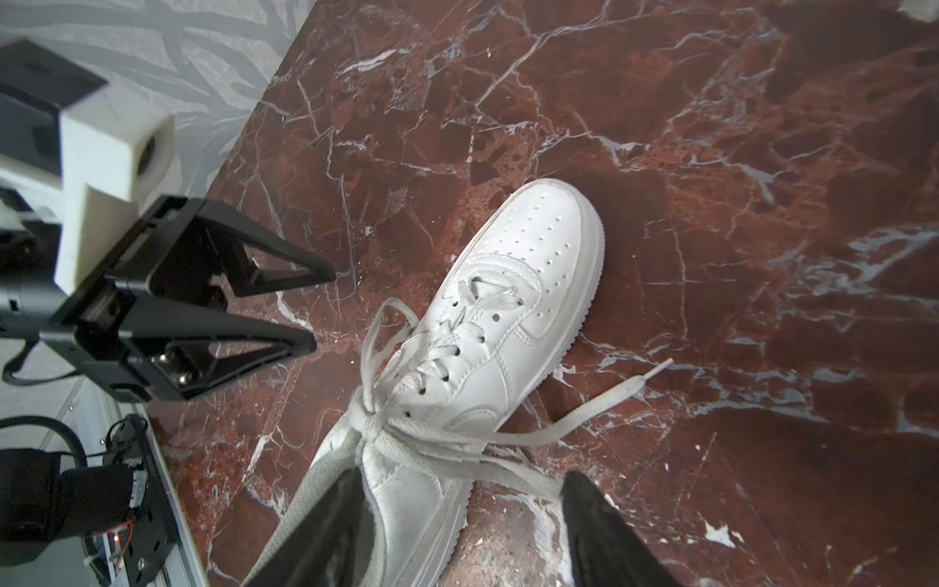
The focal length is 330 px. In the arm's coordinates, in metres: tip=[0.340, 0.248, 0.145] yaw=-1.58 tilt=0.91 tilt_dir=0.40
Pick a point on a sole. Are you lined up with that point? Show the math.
Sole: pixel (445, 539)
Going straight down, the gripper lands at: (553, 450)
Error right in the image ≈ -0.065 m
Error up in the image ≈ -0.047 m
Image right, in the arm's axes = (cos(yaw), sin(yaw)) = (cos(-1.58), sin(-1.58)) = (-0.009, -1.000)
Image up, in the arm's axes = (-sin(yaw), cos(yaw)) = (1.000, -0.009)
Move = error right * image right + error up * image up = -0.065 * (-0.009, -1.000) + (-0.047) * (1.000, -0.009) = (-0.046, 0.065) m
Goal = tip + move = (0.340, 0.248) + (-0.046, 0.065) = (0.294, 0.313) m
Distance to move = sqrt((-0.046)^2 + 0.065^2) = 0.080 m
Lined up (within 0.02 m)? 0.080 >= 0.02, so no
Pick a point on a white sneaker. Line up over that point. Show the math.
White sneaker: pixel (497, 331)
Going straight down, the gripper lands at: (553, 450)
Error right in the image ≈ -0.008 m
Error up in the image ≈ 0.056 m
Image right, in the arm's axes = (cos(yaw), sin(yaw)) = (cos(-1.58), sin(-1.58)) = (-0.009, -1.000)
Image up, in the arm's axes = (-sin(yaw), cos(yaw)) = (1.000, -0.009)
Move = error right * image right + error up * image up = -0.008 * (-0.009, -1.000) + 0.056 * (1.000, -0.009) = (0.056, 0.007) m
Goal = tip + move = (0.340, 0.248) + (0.056, 0.007) = (0.396, 0.255) m
Distance to move = sqrt(0.056^2 + 0.007^2) = 0.056 m
Already lined up (within 0.02 m)? 0.056 >= 0.02, so no
